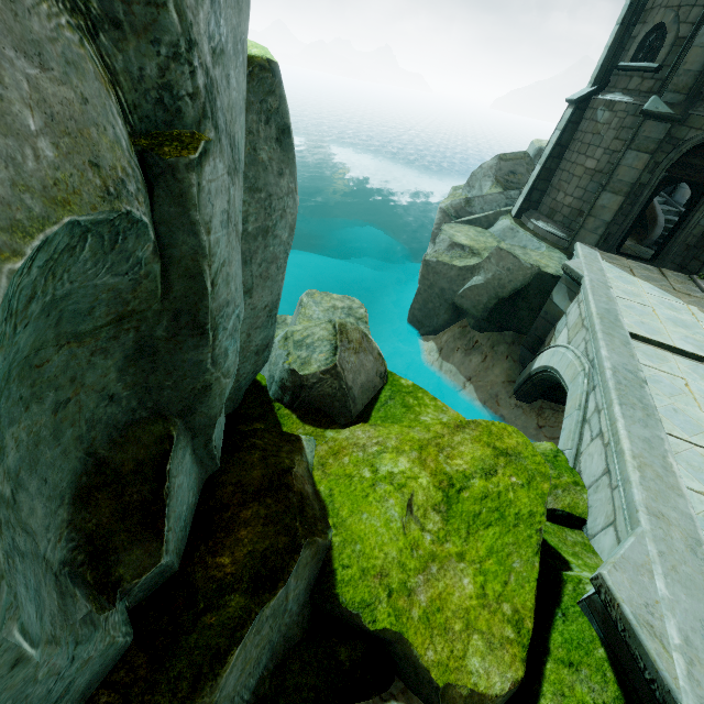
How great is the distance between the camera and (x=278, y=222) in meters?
4.21

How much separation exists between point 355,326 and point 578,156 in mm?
12159

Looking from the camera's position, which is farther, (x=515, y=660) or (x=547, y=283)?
(x=547, y=283)

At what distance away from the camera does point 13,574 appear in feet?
3.91

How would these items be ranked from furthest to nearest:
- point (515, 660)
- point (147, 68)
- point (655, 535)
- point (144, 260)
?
point (655, 535)
point (515, 660)
point (144, 260)
point (147, 68)

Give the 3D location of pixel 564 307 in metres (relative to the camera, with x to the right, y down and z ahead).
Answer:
(6.31, -1.32, 10.43)

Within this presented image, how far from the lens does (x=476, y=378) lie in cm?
1292

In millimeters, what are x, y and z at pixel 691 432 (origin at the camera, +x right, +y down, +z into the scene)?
(5276, 1257, 5473)

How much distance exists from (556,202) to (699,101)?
4252 millimetres

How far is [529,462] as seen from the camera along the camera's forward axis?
14.7 feet

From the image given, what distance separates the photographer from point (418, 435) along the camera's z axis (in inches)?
187

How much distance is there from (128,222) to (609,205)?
46.8 feet

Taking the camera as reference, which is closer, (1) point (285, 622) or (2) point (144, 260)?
(2) point (144, 260)

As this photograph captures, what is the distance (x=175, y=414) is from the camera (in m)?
2.59

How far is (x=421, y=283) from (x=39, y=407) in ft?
47.3

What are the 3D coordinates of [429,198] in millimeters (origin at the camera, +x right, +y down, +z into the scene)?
(15683, -31033, 71188)

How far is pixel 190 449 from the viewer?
9.66 ft

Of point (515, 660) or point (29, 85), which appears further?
point (515, 660)

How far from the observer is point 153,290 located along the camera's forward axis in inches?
71.5

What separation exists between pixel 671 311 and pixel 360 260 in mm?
19942

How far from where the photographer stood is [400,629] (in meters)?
3.18

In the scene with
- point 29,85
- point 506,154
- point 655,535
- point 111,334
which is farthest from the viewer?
point 506,154

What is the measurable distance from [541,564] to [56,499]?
4.82m
